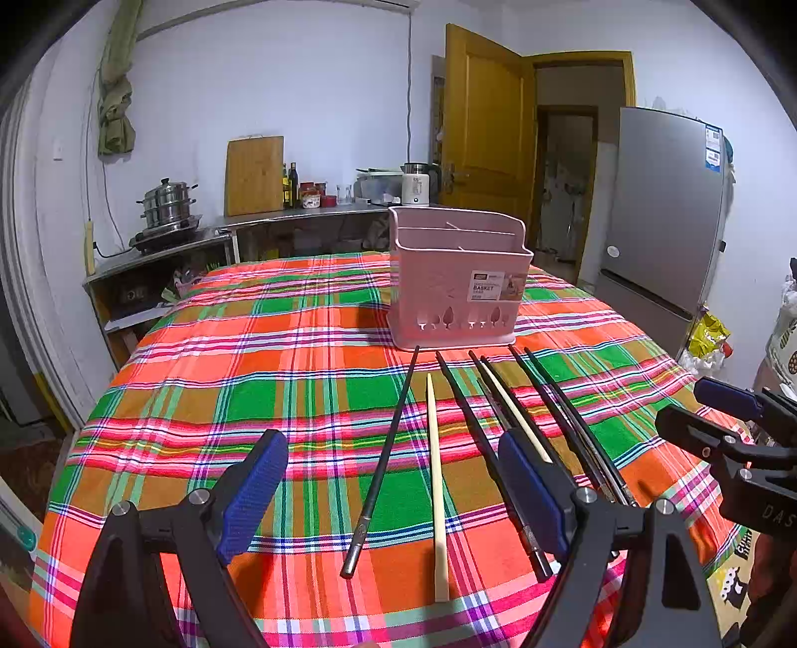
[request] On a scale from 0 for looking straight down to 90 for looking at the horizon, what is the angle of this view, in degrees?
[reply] 61
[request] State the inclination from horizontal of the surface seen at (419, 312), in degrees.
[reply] 89
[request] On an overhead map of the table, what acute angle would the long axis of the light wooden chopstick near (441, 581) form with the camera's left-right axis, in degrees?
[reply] 87
